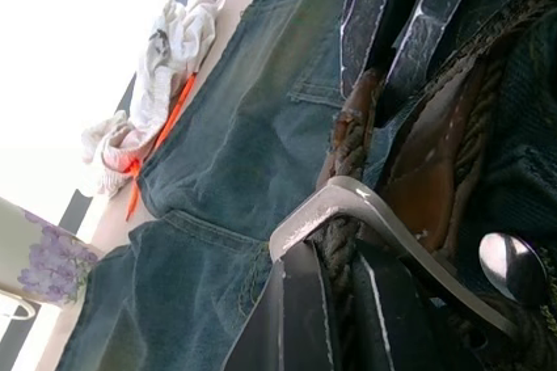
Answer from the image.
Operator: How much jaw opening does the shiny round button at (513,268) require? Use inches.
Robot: Something like 0.4 inches.
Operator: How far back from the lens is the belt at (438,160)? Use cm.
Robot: 10.3 centimetres.
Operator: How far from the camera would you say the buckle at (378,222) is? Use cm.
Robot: About 8.9 centimetres.
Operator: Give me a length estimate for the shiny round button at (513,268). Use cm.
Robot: Looks like 1.7 centimetres.
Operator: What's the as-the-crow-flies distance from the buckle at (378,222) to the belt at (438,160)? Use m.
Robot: I get 0.024 metres.
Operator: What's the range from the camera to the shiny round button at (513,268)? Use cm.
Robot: About 10.3 centimetres from the camera.
